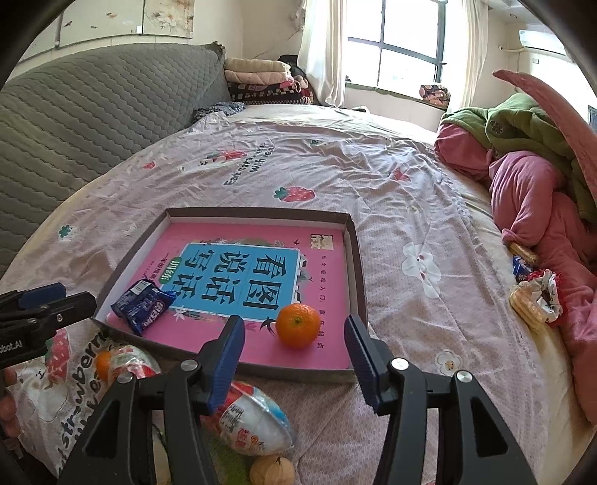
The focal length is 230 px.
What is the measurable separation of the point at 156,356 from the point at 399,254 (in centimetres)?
33.0

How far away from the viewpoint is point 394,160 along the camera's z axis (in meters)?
0.557

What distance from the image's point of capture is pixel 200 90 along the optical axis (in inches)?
40.97

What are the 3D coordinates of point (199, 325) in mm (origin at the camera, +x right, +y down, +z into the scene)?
(-101, 67, 218)

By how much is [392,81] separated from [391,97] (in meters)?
0.624

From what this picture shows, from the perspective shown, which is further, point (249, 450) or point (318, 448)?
point (318, 448)

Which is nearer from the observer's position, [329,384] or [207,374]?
[207,374]

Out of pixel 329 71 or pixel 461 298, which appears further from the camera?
pixel 329 71

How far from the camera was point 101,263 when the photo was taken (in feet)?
0.894

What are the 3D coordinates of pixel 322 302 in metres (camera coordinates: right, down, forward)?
(0.028, 0.044, 0.242)

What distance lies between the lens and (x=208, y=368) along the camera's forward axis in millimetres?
76

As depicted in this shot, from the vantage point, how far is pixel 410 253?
30.3 cm

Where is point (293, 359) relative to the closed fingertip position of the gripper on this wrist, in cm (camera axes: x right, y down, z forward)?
(-0.4, 5.3, 6.7)

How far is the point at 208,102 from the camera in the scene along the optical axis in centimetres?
116.1

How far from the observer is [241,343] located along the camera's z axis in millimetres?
112

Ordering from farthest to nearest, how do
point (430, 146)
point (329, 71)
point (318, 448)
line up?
1. point (329, 71)
2. point (430, 146)
3. point (318, 448)

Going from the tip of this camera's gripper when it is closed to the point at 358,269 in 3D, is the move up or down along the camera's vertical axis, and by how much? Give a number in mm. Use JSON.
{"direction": "up", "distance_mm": 28}

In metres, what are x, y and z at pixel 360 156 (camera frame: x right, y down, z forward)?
(0.175, -0.283, 0.559)

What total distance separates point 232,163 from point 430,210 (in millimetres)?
462

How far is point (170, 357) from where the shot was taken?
183 millimetres

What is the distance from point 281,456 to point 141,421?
13.3 centimetres

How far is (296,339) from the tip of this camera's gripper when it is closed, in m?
0.067

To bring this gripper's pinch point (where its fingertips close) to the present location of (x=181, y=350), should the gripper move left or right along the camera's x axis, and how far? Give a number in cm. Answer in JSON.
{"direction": "left", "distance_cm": 9.8}

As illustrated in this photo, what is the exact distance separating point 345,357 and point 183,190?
43.3 cm

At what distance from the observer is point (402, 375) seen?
0.222 feet

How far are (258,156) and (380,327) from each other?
1.636 ft

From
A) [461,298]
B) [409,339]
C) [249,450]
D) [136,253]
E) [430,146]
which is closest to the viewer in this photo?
[249,450]
